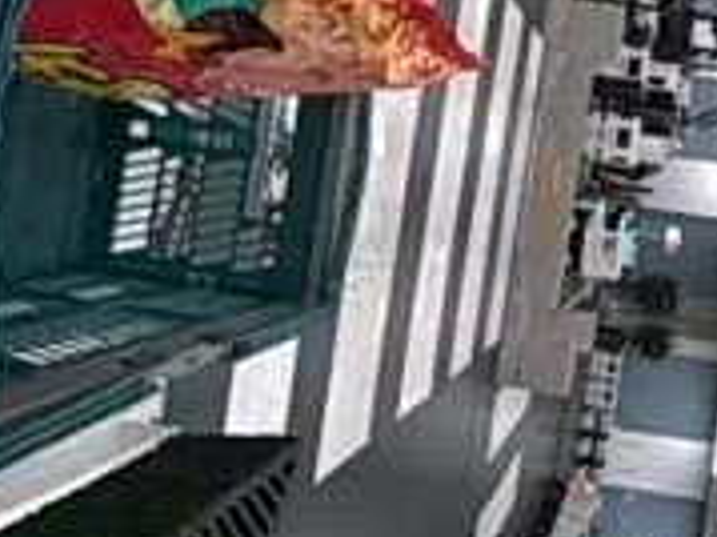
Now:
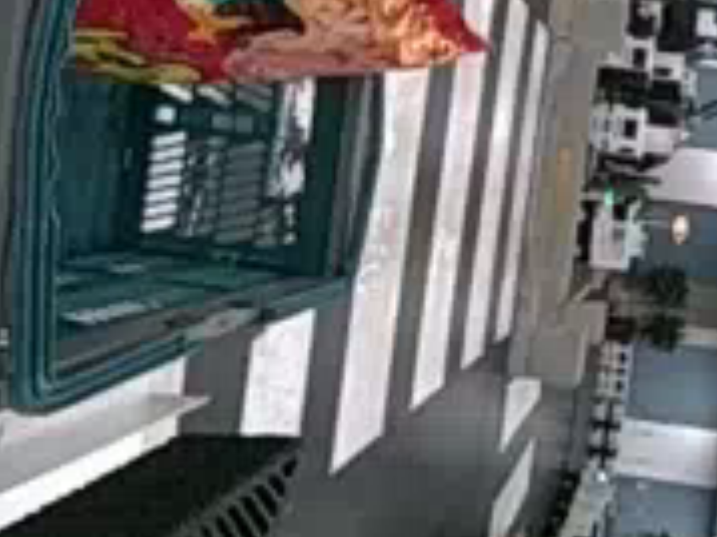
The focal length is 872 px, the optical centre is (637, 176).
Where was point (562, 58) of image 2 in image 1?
[557, 66]
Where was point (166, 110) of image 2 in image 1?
[139, 124]
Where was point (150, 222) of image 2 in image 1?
[120, 242]
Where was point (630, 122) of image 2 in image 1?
[624, 131]
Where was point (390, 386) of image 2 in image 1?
[377, 397]
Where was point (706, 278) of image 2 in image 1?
[697, 288]
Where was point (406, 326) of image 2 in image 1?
[394, 335]
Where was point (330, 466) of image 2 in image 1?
[314, 478]
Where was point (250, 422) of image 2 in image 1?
[232, 432]
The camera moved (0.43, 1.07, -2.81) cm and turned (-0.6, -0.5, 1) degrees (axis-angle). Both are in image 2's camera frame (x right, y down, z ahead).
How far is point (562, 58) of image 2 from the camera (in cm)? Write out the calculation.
In image 1: (557, 66)
Lens distortion: small
Corrected for the turn = (557, 66) rotated by (0.6, 0.5, -1) degrees = (563, 58)
Parallax in x = 563 - 562 = 1 px, too small to triangulate
Depth by eye ~ 684.2 cm
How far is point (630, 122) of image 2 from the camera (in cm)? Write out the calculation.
In image 1: (624, 131)
Lens distortion: small
Corrected for the turn = (624, 131) rotated by (0.6, 0.5, -1) degrees = (631, 122)
Parallax in x = 631 - 630 = 1 px, too small to triangulate
Depth by eye ~ 950.6 cm
